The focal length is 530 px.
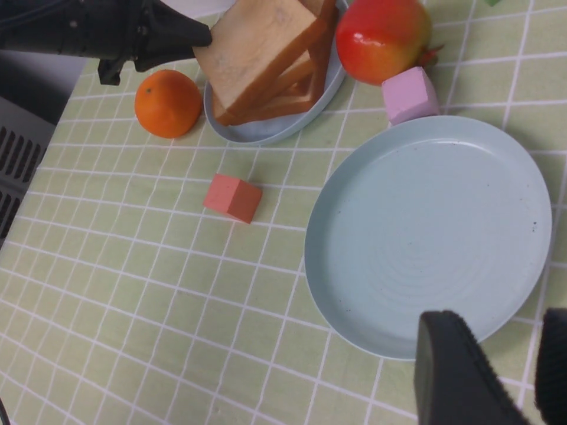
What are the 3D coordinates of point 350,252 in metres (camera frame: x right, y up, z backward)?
(0.055, -0.033, -0.438)

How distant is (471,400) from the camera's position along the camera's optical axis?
0.08 metres

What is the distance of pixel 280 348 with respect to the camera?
445 millimetres

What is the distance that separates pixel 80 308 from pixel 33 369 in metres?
0.09

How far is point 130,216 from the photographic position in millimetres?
643

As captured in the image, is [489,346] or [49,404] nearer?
[489,346]

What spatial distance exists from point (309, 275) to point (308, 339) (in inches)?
2.03

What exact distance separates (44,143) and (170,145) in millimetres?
557

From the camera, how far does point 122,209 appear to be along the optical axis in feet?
2.16

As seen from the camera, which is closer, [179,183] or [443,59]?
[443,59]

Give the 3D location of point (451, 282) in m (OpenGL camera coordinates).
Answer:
(0.119, -0.050, -0.378)

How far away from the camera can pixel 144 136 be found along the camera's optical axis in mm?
691

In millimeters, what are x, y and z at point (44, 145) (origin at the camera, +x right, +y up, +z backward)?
(-481, 134, -1084)

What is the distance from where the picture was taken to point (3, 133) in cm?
102.0

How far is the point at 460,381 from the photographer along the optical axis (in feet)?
0.29

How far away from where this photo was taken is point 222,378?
0.47 meters

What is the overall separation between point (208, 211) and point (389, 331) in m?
0.25

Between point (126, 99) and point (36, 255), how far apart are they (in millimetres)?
248

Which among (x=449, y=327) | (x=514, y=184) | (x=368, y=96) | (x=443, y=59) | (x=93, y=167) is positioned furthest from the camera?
(x=93, y=167)

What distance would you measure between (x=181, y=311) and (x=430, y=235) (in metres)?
0.26

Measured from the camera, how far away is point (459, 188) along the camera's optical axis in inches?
15.83

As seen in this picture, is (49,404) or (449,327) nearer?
(449,327)

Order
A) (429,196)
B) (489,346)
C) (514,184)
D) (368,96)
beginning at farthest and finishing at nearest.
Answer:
(368,96)
(429,196)
(514,184)
(489,346)
